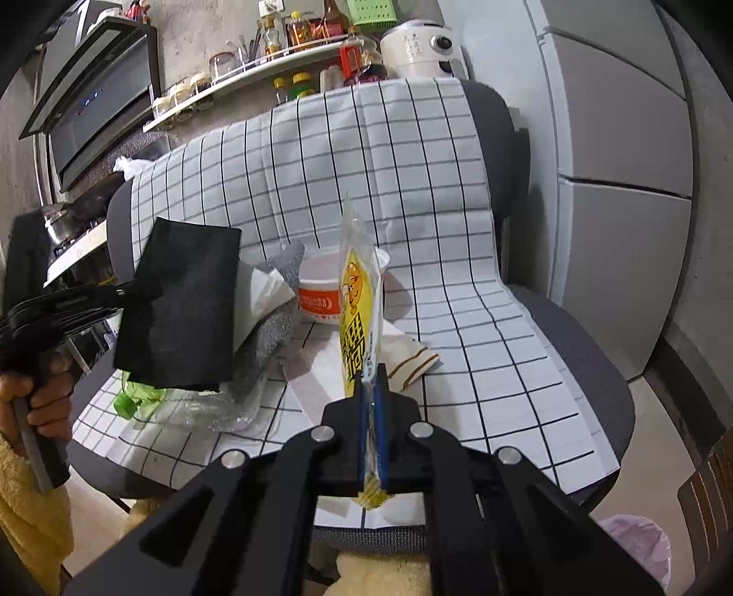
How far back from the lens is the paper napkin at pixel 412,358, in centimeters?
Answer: 28.3 centimeters
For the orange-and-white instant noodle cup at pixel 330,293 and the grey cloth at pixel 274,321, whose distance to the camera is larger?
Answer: the orange-and-white instant noodle cup
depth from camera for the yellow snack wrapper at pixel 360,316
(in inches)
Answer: 5.6 inches
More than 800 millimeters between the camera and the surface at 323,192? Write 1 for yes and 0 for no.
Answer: 0
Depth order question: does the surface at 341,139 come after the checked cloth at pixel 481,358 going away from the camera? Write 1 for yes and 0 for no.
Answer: 1
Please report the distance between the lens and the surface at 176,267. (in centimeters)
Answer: 21.5 centimeters
